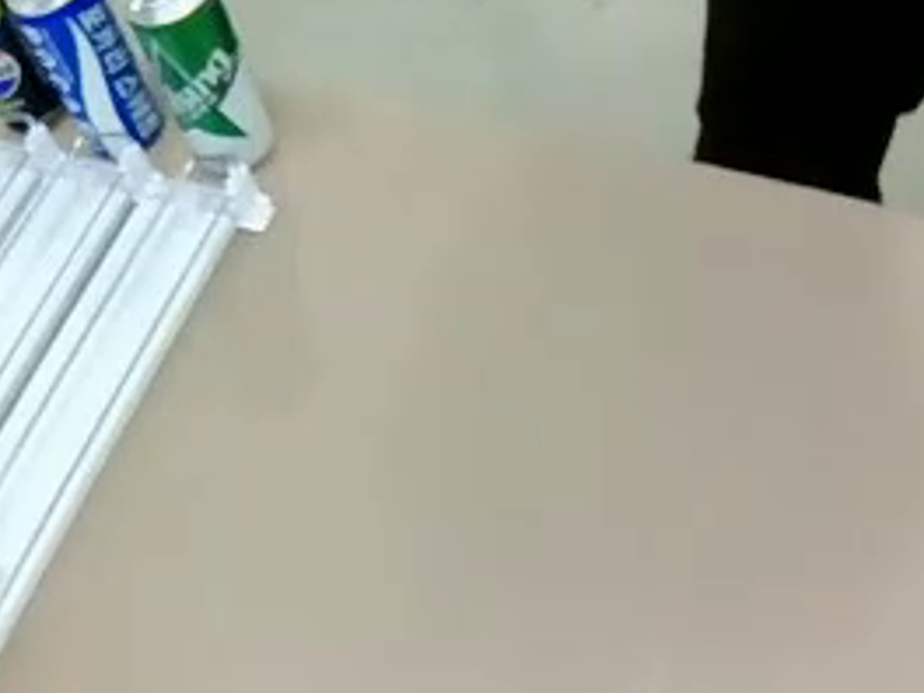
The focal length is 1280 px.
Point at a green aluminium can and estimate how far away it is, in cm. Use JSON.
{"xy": [180, 22], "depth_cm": 65.6}
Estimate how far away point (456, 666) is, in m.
0.56
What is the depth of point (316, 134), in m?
0.76
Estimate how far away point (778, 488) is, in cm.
56.9
